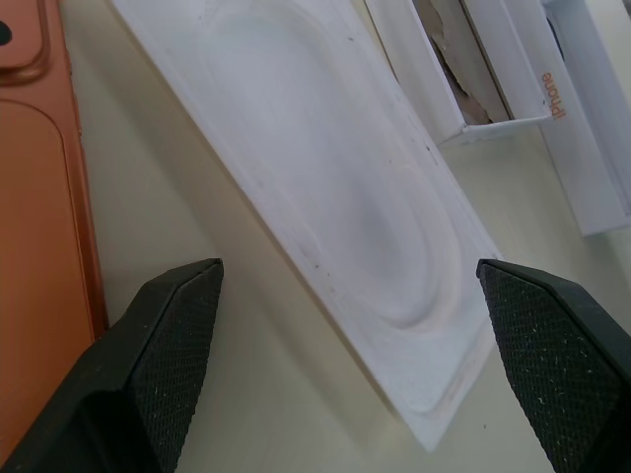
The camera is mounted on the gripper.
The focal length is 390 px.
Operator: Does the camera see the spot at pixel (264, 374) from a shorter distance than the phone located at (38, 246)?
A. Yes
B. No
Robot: B.
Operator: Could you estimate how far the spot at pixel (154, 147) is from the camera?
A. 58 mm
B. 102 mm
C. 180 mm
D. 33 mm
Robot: B.
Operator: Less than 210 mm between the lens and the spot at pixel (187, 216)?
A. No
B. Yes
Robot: B.
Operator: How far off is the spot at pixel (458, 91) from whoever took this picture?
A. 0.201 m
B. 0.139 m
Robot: A.
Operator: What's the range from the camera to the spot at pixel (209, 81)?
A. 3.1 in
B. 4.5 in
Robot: B.
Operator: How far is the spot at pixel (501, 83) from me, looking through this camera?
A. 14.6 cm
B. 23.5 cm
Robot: B.
